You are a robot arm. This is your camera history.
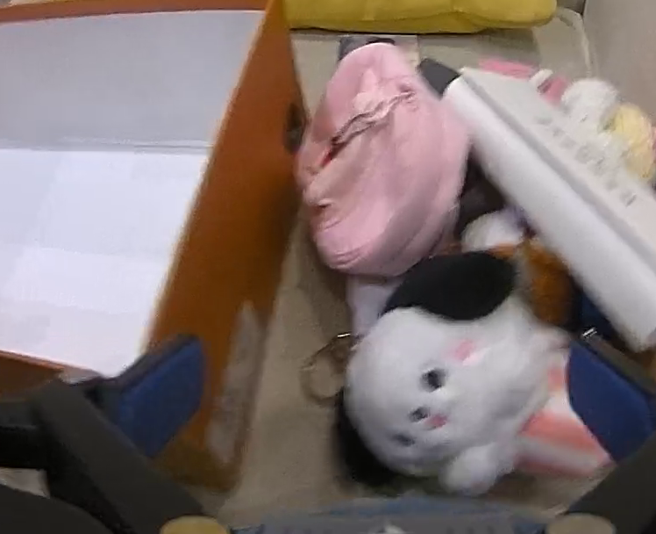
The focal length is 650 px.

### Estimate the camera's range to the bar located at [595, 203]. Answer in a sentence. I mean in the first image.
In camera coordinates, the bar located at [595, 203] has a depth of 22.4 centimetres.

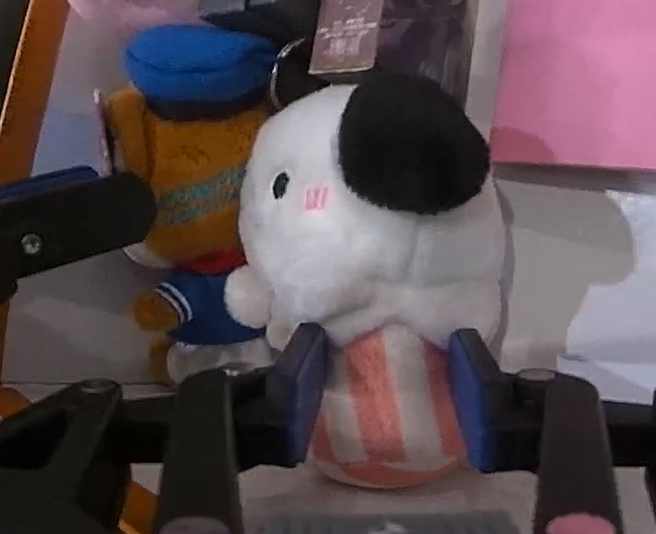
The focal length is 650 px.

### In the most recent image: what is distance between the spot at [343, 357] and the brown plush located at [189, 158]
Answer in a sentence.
The vector from the spot at [343, 357] to the brown plush located at [189, 158] has a length of 9.2 centimetres.

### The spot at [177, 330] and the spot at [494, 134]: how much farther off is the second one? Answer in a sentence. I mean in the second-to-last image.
How much farther the spot at [494, 134] is than the spot at [177, 330] from the camera: 4.1 centimetres.

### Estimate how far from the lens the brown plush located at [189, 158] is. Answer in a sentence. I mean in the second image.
The brown plush located at [189, 158] is at a depth of 19.6 centimetres.

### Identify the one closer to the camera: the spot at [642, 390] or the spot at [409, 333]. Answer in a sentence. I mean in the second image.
Of the spot at [642, 390] and the spot at [409, 333], the shallower in depth is the spot at [409, 333].

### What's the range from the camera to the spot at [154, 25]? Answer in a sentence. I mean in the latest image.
The range from the camera to the spot at [154, 25] is 19.4 centimetres.

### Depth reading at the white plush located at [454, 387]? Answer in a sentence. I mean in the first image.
The distance between the lens and the white plush located at [454, 387] is 23.2 centimetres.

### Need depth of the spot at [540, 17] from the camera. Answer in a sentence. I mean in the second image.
The z-distance from the camera to the spot at [540, 17] is 18.2 centimetres.

